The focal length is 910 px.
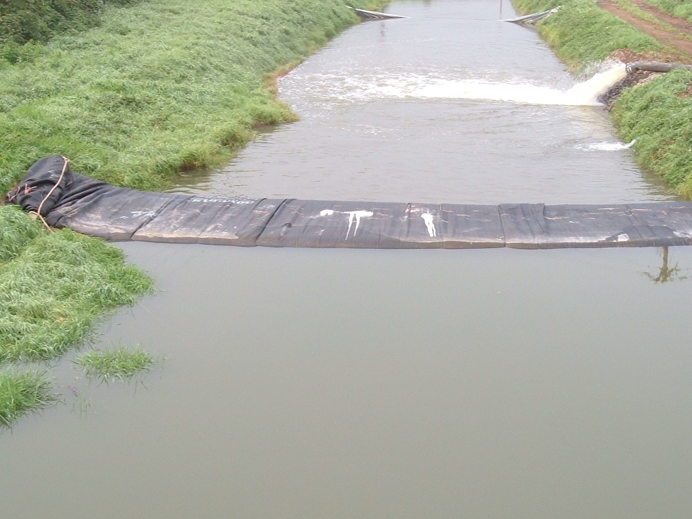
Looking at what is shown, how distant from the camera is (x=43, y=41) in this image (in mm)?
17805

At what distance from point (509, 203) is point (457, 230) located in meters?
1.21

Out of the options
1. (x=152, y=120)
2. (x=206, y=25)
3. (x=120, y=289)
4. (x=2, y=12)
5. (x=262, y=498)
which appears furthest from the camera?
(x=206, y=25)

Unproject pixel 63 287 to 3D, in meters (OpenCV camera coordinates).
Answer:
(-2.60, 0.25, 8.41)

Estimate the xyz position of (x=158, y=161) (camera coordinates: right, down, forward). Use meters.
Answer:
(-2.55, -1.33, 12.37)

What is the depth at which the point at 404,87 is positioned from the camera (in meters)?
18.9

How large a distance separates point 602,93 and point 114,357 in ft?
42.9

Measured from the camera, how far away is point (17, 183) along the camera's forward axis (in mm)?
10543

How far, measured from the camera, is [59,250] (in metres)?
9.06

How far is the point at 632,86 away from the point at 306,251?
9.51m

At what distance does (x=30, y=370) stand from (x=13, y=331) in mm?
588

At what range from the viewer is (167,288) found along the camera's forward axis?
347 inches

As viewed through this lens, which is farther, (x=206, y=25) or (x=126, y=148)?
(x=206, y=25)

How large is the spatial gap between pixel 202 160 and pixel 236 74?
18.1 ft

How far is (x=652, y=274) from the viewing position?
9.16 meters

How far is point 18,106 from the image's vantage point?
42.8 feet

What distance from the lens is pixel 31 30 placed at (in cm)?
1766

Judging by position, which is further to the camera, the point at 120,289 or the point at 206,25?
the point at 206,25

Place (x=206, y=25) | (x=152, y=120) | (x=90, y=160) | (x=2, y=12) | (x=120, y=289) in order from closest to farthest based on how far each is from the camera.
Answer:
(x=120, y=289), (x=90, y=160), (x=152, y=120), (x=2, y=12), (x=206, y=25)

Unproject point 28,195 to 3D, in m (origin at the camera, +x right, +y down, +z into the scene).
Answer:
(-3.58, -0.73, 10.29)

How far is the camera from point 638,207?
412 inches

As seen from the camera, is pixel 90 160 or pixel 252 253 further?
pixel 90 160

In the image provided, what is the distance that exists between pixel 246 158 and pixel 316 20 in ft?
45.9
